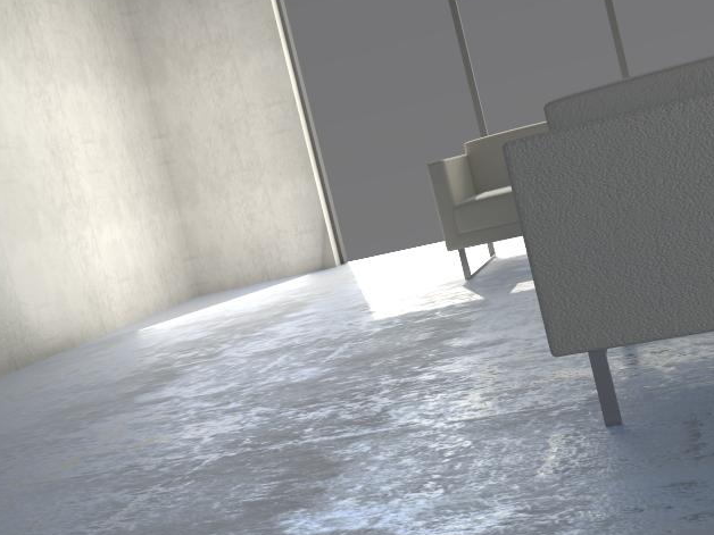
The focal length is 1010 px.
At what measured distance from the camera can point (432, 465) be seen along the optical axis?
2.05 m

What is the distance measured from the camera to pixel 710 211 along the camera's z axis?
191cm

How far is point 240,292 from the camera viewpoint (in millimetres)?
7409

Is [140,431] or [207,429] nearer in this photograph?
[207,429]

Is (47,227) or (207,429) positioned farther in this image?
(47,227)

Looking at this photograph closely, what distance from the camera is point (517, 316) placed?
3558mm

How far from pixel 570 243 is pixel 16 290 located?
4.55m

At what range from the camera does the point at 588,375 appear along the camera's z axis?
98.1 inches

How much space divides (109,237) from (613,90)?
213 inches

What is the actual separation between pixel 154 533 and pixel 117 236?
523cm

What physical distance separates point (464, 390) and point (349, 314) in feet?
6.84

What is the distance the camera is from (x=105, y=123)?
7.18 metres

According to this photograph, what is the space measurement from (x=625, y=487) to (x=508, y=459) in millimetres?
322

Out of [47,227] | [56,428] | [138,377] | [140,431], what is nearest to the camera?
[140,431]

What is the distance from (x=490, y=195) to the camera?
4.85 meters

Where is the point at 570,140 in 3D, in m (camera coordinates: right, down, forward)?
(0.41, -0.24, 1.96)

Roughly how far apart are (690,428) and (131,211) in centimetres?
587

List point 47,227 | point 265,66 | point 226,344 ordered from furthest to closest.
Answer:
point 265,66, point 47,227, point 226,344

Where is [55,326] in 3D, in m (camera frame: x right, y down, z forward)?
(-1.87, 0.37, 6.13)

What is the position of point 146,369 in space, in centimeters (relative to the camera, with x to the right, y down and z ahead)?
(-94, 46, 445)

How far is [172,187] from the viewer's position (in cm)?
793

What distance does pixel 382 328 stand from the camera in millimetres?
4007

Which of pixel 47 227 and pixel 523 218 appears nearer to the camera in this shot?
pixel 523 218
